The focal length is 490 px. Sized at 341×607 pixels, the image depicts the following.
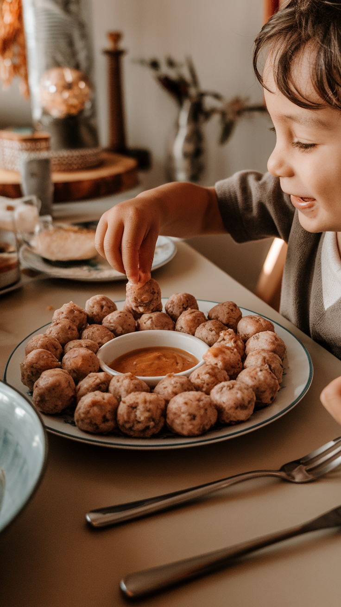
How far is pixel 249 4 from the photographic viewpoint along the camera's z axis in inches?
79.5

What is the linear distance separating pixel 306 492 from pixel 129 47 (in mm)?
2537

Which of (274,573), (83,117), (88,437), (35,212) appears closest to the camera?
(274,573)

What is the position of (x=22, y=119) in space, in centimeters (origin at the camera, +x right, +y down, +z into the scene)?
(-76, -95, 252)

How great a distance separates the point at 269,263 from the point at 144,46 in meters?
1.78

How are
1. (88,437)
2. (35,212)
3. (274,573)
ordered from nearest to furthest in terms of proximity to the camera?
(274,573), (88,437), (35,212)

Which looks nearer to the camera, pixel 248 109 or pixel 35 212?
pixel 35 212

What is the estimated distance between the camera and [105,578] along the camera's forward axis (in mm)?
364

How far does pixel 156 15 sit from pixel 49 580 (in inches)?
101

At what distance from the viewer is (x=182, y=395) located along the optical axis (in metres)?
0.48

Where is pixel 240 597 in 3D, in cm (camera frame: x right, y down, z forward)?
(5, 21, 35)

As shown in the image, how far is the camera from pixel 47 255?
101cm

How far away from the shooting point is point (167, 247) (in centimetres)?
107

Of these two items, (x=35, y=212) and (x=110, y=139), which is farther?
(x=110, y=139)

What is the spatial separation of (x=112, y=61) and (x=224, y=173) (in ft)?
2.37

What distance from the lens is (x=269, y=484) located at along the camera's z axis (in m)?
0.45

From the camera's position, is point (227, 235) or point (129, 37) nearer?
point (227, 235)

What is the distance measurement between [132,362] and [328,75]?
0.40 meters

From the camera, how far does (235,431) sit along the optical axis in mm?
468

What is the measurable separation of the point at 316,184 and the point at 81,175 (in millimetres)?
1224

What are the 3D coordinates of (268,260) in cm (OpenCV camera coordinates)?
(24, -10, 119)

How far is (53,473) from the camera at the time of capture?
0.47 meters

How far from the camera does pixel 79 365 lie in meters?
0.54
